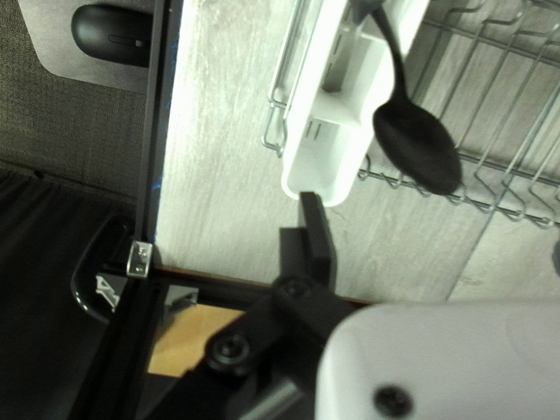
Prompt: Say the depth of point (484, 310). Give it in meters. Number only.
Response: 0.083

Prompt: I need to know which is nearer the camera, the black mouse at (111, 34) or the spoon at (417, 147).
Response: spoon

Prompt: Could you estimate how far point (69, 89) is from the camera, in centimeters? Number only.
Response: 120.0

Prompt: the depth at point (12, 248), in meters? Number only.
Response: 0.988

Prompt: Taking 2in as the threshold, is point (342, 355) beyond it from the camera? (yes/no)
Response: Yes

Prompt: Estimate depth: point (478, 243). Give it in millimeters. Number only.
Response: 416

